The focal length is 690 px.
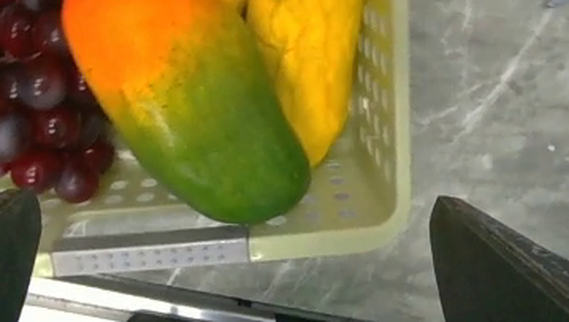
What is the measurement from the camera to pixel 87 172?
301 millimetres

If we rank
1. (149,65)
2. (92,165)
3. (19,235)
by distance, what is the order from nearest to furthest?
(19,235) < (149,65) < (92,165)

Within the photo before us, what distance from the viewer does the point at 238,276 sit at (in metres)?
0.374

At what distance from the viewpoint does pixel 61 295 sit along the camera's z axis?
1.223 ft

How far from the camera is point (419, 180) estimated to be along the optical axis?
36.0cm

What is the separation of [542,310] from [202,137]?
0.168 metres

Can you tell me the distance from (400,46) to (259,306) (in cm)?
19.5

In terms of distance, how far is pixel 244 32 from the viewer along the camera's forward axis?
259 millimetres

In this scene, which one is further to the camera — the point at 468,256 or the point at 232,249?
the point at 232,249

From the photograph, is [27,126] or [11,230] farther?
[27,126]

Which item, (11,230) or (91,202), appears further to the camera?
(91,202)

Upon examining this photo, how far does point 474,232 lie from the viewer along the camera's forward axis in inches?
4.74

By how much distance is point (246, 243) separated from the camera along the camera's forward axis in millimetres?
275

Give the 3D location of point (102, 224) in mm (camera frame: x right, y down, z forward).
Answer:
(-78, 27, 293)

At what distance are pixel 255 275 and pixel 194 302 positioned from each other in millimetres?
40

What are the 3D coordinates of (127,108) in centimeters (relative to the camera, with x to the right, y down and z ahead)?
(-5.6, -1.9, 23.9)

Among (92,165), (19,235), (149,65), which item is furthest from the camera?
(92,165)

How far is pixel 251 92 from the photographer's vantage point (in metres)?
0.253

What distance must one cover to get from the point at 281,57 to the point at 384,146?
56mm

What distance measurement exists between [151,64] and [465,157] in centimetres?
18.8

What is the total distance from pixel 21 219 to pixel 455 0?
252 millimetres

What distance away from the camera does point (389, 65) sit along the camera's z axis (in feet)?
0.851

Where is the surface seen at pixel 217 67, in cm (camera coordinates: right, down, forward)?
(-2.4, -3.4, 24.4)
